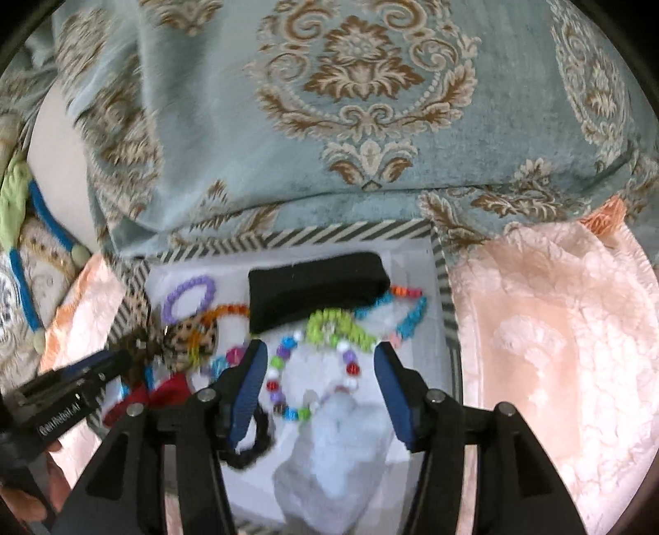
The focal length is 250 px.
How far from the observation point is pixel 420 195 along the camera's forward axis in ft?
0.682

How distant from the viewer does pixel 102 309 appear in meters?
0.306

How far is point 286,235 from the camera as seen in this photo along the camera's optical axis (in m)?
0.215

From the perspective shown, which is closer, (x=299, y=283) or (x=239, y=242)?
(x=299, y=283)

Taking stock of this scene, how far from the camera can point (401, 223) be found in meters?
0.184

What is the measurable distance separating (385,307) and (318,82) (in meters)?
0.200

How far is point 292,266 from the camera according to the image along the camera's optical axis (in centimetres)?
19.4

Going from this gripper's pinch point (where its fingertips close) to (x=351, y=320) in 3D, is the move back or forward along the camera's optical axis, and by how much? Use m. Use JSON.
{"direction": "forward", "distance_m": 0.048}

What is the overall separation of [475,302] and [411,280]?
0.179 ft

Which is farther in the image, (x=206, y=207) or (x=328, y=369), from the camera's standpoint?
(x=206, y=207)

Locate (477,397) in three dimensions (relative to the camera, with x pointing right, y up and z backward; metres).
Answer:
(0.104, -0.076, -0.128)

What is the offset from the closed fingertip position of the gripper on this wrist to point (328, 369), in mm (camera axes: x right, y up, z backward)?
(6, -25, -41)

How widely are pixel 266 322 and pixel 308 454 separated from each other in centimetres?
10.1

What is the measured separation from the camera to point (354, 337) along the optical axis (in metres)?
0.172

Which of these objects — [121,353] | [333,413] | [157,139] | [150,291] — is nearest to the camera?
[333,413]

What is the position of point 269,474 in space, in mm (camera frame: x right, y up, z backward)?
(-34, -134, -135)

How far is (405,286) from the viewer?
187 millimetres

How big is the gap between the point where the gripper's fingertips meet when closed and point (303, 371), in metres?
0.054

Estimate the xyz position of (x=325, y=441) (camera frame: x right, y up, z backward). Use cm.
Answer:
(0.4, -8.5, -11.5)

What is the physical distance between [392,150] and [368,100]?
0.165 ft

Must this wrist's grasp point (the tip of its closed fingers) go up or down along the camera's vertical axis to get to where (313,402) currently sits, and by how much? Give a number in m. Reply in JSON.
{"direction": "down", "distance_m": 0.046}

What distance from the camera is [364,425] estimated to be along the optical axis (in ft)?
0.375

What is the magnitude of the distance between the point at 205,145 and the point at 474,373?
323 millimetres

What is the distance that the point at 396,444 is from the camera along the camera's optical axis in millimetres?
129

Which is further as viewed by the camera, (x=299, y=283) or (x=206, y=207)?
(x=206, y=207)

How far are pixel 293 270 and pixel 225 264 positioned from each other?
9.8 cm

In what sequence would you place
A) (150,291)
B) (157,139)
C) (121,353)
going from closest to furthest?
(121,353), (157,139), (150,291)
